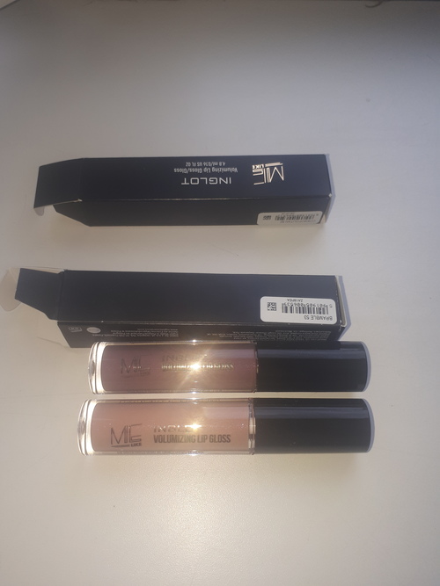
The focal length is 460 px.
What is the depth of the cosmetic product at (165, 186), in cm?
19.6
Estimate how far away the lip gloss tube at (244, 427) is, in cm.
15.9
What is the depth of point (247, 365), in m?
0.159
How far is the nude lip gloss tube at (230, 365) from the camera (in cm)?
16.8
